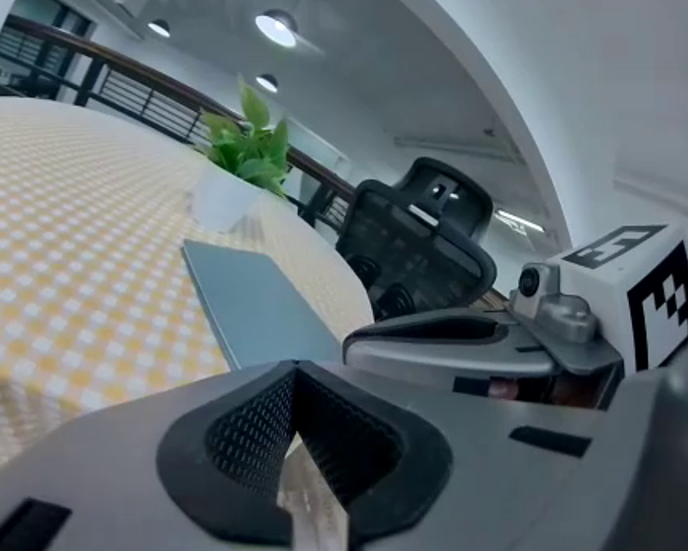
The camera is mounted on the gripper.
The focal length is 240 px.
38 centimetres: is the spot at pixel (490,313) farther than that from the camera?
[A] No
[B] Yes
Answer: [A]
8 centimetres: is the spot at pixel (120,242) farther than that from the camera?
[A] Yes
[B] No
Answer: [A]
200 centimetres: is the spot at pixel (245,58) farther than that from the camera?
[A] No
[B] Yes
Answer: [B]
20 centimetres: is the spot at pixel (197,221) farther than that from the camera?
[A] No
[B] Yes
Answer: [B]
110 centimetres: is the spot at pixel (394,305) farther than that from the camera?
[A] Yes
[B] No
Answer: [B]
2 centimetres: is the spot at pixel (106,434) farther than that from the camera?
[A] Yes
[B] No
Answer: [A]
